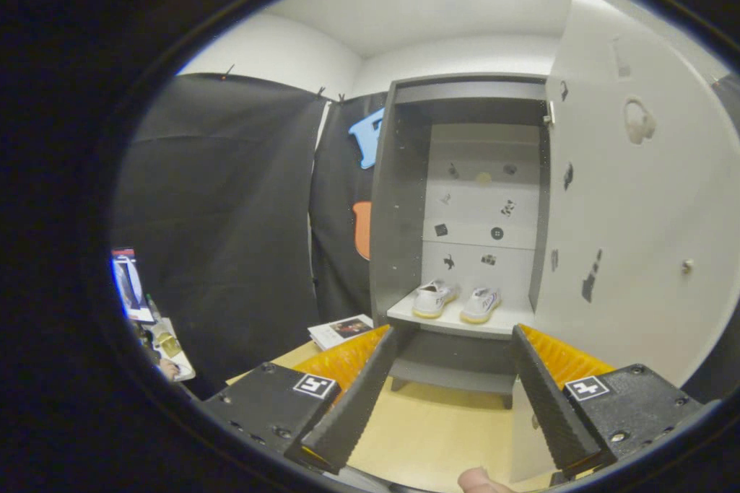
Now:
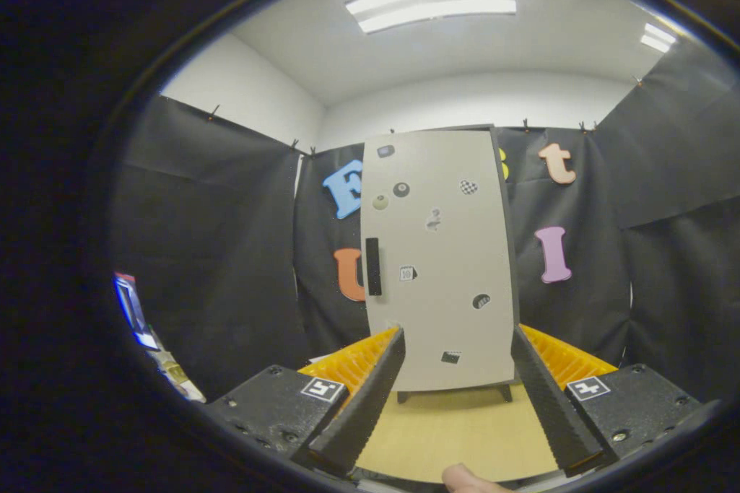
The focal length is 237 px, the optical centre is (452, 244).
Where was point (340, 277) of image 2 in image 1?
[357, 232]
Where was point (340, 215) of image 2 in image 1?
[364, 164]
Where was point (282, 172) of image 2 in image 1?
[305, 120]
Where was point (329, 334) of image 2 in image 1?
[340, 295]
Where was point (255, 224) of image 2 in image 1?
[268, 176]
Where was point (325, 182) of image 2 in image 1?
[352, 129]
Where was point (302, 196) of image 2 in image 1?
[325, 144]
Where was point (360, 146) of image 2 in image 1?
[392, 93]
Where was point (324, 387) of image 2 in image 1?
on the gripper
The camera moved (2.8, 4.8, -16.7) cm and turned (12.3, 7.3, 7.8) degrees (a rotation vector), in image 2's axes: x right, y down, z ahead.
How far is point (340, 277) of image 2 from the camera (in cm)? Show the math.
Same point in image 1: (357, 232)
Lens distortion: too large to triangulate
Depth ≈ 109.7 cm
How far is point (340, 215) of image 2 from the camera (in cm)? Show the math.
Same point in image 1: (364, 164)
Lens distortion: too large to triangulate
Depth ≈ 116.4 cm
